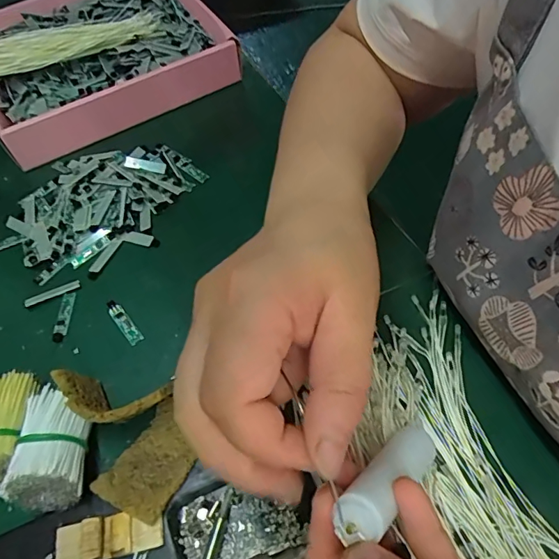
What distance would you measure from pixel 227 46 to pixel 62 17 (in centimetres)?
22.1

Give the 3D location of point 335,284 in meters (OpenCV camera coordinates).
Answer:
(0.020, 0.002, 0.167)

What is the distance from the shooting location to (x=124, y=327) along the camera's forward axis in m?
0.304

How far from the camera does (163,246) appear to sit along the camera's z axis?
1.106 feet

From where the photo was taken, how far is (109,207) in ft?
1.159

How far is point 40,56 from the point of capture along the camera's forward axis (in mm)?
417

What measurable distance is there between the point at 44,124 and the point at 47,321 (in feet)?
0.551

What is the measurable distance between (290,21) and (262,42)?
210 mm

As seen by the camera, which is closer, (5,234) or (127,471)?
(127,471)

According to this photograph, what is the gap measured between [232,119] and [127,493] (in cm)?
31.9

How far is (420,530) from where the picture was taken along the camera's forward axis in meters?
0.163

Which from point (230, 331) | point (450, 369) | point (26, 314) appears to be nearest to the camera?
point (230, 331)

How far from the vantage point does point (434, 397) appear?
10.20 inches

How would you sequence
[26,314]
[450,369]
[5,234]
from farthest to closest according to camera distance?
[5,234]
[26,314]
[450,369]

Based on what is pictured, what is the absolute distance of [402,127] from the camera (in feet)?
1.055

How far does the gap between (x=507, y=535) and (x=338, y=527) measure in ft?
0.355

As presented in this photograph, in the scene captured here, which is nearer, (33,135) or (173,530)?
(173,530)

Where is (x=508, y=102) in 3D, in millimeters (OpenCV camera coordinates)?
(106, -82, 221)

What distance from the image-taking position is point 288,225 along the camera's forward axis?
0.182 m

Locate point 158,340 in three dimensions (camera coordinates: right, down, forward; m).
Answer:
(-0.076, 0.038, 0.298)

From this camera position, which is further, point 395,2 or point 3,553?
point 395,2

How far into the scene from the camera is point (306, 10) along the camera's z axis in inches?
87.52

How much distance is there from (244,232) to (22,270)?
0.159 meters
